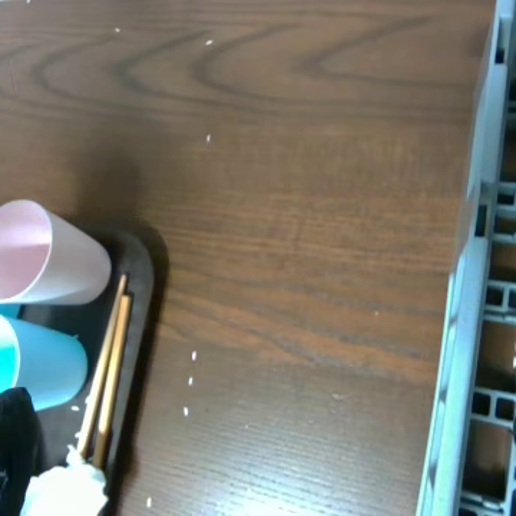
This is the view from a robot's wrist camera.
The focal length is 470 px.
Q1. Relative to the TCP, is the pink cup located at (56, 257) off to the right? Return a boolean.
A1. false

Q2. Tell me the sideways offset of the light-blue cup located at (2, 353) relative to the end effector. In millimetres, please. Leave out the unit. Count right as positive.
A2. -213

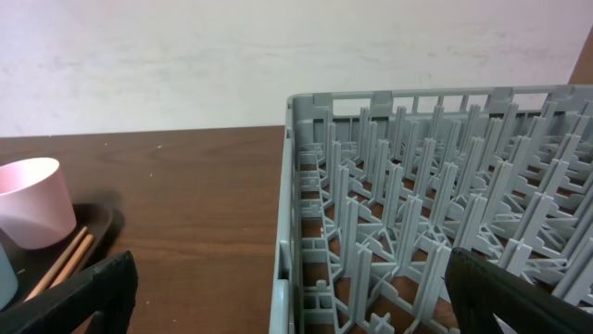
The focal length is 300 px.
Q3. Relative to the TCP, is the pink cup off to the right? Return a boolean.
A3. false

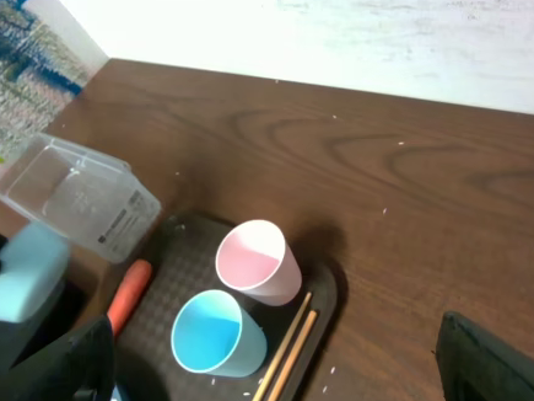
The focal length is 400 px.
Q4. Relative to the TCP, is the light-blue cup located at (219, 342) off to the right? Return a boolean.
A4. false

